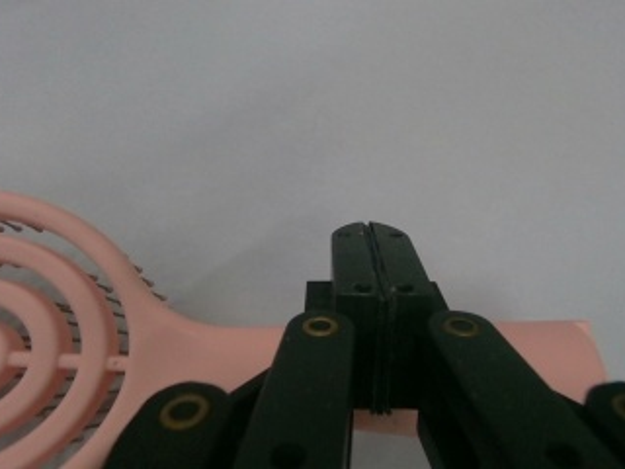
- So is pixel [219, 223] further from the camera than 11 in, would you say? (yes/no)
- no
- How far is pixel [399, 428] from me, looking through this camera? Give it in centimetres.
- around 9.4 cm
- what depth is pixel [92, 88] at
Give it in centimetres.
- around 16.4 cm
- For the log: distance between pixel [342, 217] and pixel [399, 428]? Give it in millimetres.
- around 70 mm
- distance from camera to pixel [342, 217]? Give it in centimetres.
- around 14.4 cm
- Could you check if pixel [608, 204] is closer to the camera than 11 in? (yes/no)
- yes
